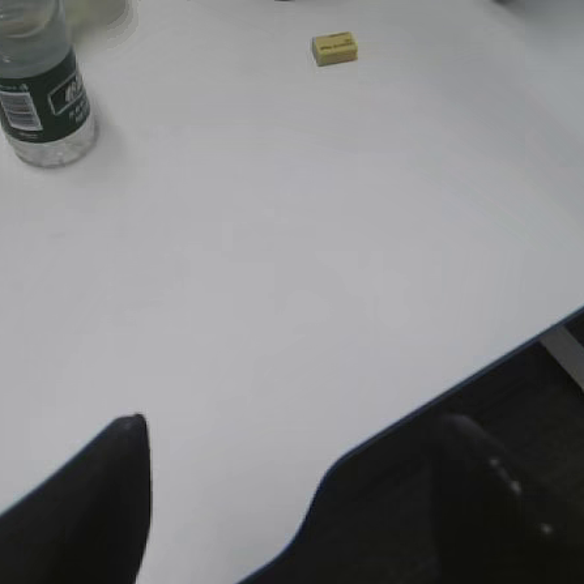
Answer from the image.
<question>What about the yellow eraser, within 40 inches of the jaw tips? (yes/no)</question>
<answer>Yes</answer>
